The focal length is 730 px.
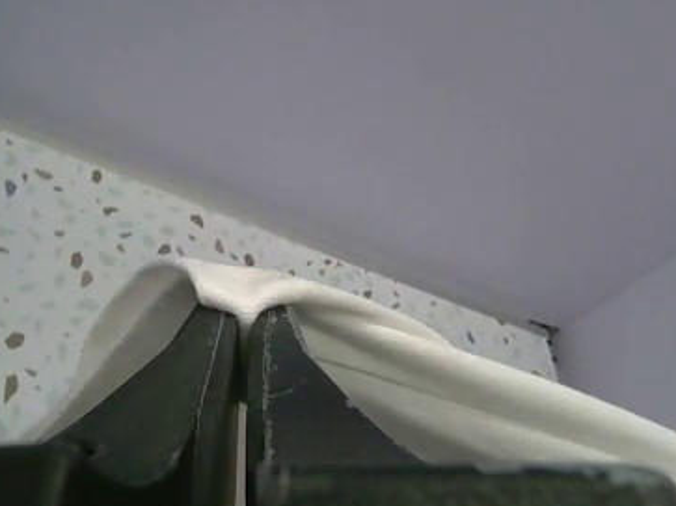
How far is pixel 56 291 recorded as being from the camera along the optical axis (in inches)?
27.35

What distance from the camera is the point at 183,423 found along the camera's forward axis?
0.08 meters

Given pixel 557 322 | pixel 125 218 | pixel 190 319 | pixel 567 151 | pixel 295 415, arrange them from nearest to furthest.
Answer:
pixel 295 415, pixel 190 319, pixel 125 218, pixel 567 151, pixel 557 322

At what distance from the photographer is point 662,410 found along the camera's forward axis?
3.334ft

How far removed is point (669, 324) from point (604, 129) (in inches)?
13.40

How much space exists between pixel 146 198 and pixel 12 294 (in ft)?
0.68

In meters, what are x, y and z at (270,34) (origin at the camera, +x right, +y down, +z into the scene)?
(-0.069, -0.223, 0.722)

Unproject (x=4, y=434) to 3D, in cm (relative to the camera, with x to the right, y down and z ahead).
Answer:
(-27.7, 15.0, 59.8)

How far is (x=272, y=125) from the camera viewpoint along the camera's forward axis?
819 mm

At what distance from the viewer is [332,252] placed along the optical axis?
0.97m

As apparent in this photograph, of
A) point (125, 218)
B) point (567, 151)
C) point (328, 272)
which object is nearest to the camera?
point (125, 218)

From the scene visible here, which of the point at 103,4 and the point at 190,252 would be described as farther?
the point at 190,252

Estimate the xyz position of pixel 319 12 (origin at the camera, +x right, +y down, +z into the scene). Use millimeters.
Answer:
(-19, -240, 706)

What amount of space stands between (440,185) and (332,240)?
0.16m

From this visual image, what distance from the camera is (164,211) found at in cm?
83.3

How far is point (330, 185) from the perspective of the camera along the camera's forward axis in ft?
2.96

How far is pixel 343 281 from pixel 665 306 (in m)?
0.47

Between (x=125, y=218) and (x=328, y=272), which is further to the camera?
(x=328, y=272)

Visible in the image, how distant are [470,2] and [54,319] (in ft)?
1.66

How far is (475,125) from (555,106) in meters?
0.09

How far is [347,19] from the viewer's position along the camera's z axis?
2.344ft

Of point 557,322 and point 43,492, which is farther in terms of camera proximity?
point 557,322

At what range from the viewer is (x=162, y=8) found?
68.9 centimetres
